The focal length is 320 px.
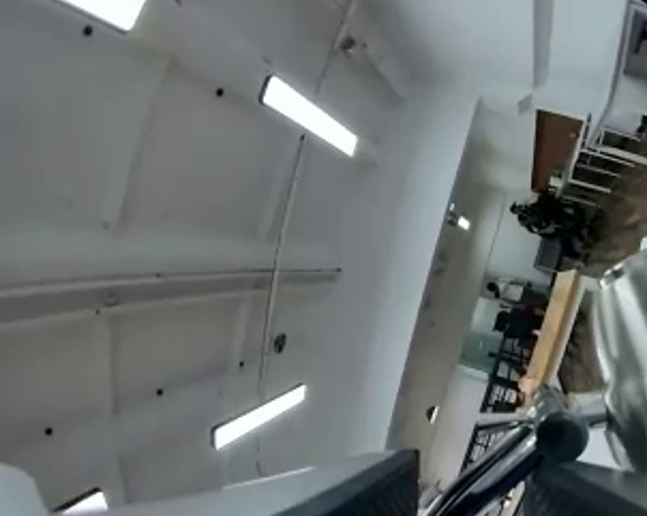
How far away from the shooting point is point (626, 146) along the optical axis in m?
2.894

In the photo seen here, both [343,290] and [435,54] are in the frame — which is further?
[343,290]

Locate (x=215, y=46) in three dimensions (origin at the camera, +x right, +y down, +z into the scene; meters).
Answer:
(-0.861, -1.459, 2.272)

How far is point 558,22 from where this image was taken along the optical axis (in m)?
1.964

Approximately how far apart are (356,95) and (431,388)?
4186 mm

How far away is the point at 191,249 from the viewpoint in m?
2.760

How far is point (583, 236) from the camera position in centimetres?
390.5

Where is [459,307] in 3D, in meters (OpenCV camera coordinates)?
(2.003, 0.739, 4.563)

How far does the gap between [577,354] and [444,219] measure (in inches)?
91.60

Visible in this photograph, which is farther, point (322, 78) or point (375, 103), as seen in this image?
point (375, 103)

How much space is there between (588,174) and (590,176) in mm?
48

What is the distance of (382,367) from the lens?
402.9 centimetres

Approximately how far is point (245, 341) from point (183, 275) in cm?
131.3

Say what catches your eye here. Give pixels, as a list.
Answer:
- thin dark rod (530, 454)

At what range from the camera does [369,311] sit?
414.0 centimetres

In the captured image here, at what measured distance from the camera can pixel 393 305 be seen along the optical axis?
12.972ft

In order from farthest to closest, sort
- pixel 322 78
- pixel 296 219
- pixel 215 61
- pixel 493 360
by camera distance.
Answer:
pixel 493 360
pixel 296 219
pixel 322 78
pixel 215 61

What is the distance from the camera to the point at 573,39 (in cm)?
203.6
